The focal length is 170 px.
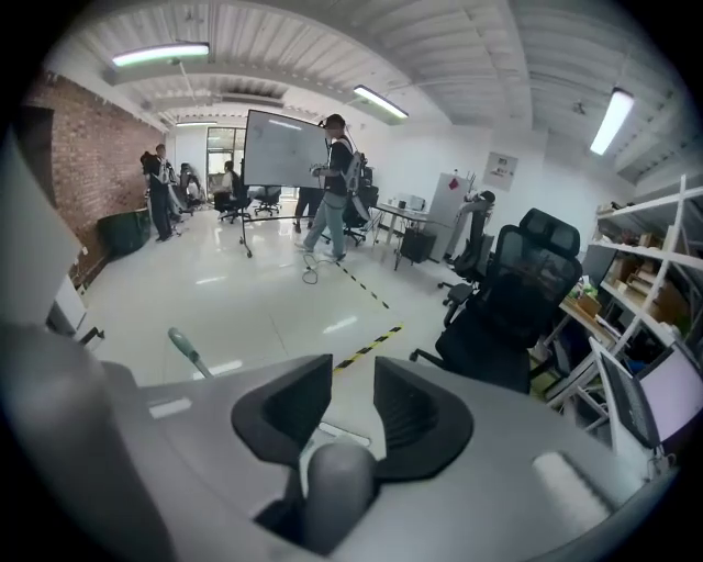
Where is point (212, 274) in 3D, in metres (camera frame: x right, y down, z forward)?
(-1.505, -0.026, 1.438)

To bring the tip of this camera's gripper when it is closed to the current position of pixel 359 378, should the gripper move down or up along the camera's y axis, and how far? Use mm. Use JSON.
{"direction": "down", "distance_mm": 554}

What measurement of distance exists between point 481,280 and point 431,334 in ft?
2.62

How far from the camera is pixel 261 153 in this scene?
1547 millimetres

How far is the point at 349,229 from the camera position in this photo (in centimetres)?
293.7

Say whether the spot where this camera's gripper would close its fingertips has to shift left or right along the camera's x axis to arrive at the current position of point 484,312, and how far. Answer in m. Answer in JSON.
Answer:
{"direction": "right", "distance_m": 0.816}

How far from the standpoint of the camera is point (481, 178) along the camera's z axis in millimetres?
2196

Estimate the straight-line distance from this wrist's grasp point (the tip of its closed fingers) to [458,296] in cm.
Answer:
72.2

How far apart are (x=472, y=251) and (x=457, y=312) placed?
667 millimetres

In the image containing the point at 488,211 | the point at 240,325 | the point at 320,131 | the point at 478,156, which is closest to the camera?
the point at 240,325

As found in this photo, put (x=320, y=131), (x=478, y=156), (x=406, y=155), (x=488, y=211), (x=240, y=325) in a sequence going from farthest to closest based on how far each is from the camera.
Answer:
(x=406, y=155) → (x=478, y=156) → (x=320, y=131) → (x=488, y=211) → (x=240, y=325)

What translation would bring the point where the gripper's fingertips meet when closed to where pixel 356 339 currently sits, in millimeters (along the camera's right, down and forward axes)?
(19, 401, 1055)

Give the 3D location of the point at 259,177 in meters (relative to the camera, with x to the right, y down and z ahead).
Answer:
(-1.162, -1.227, 1.683)

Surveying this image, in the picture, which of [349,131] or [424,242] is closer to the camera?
[424,242]

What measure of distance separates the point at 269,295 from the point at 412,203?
2720mm

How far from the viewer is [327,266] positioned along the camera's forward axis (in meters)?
2.03

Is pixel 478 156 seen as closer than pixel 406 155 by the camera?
Yes

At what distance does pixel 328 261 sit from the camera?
6.994ft

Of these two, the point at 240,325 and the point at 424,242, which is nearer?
the point at 240,325

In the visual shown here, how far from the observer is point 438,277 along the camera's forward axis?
7.733 ft

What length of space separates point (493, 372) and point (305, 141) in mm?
2894

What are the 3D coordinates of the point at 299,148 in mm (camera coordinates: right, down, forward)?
(-742, -1724, 1827)

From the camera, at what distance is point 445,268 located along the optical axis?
2716mm

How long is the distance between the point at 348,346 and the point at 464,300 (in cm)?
78.7

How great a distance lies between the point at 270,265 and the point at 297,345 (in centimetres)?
115.1

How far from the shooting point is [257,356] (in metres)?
0.89

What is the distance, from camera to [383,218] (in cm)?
419.3
